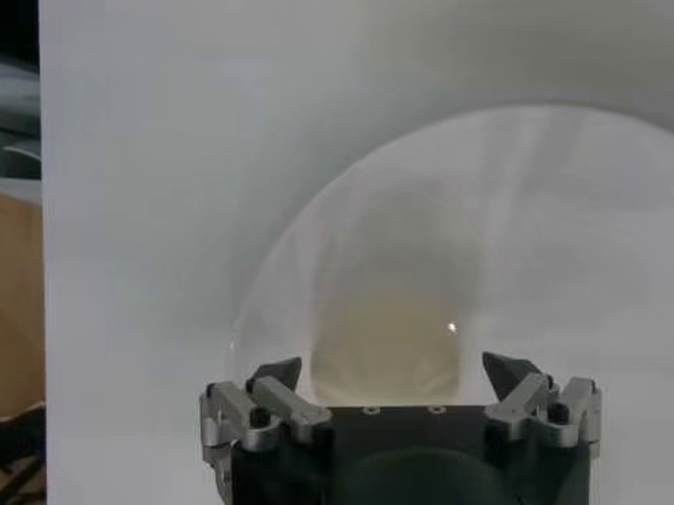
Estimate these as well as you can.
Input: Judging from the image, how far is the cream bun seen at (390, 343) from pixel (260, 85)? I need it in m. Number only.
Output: 0.15
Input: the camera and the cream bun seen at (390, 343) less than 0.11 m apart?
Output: No.
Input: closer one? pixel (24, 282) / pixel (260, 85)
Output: pixel (260, 85)
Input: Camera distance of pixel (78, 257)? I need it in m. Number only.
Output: 0.27
